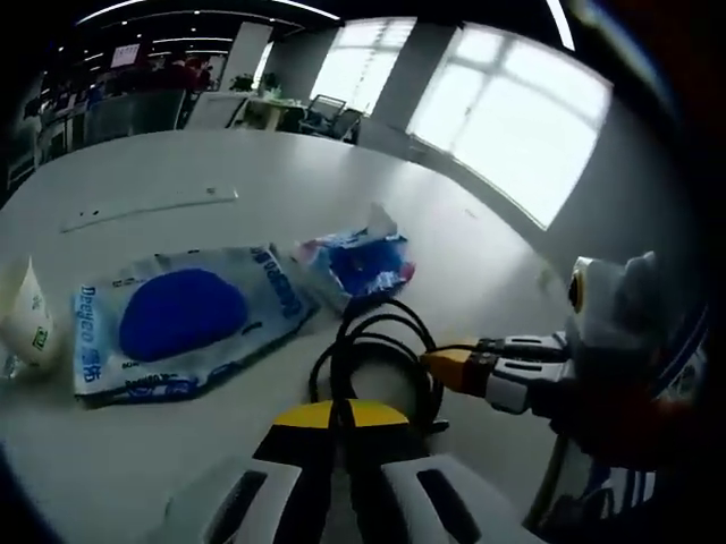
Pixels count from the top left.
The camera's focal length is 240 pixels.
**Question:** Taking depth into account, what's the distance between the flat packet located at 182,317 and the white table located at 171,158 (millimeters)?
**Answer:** 425 mm.

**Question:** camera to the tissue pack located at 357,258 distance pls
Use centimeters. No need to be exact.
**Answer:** 26 cm.

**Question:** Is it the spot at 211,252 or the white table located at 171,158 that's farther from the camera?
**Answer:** The white table located at 171,158.

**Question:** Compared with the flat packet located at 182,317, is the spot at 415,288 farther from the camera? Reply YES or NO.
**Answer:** YES.

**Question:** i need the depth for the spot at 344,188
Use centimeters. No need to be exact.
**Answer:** 41 cm.

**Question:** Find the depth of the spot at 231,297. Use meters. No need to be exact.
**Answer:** 0.19 m.

